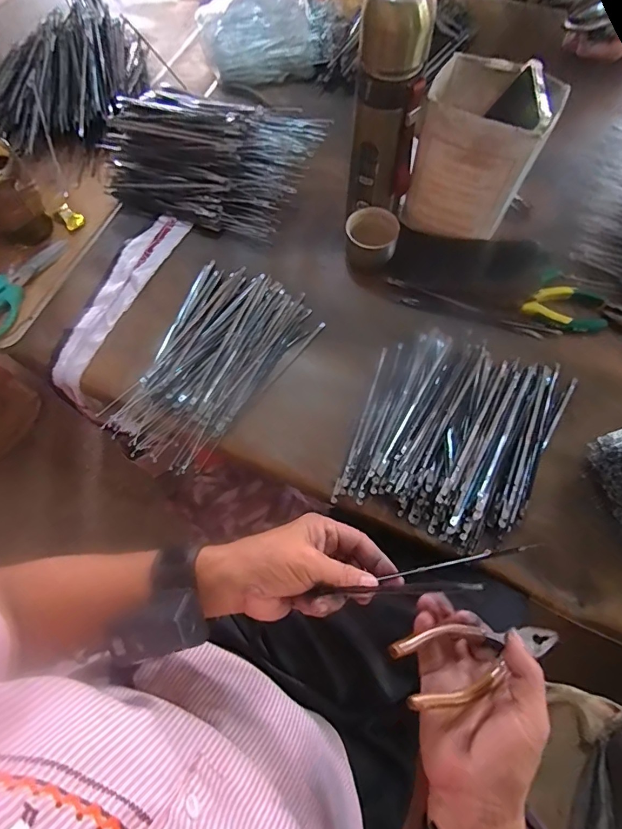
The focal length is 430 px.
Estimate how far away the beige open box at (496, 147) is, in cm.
49.8
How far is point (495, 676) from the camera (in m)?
0.32
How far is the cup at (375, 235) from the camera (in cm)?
53.9
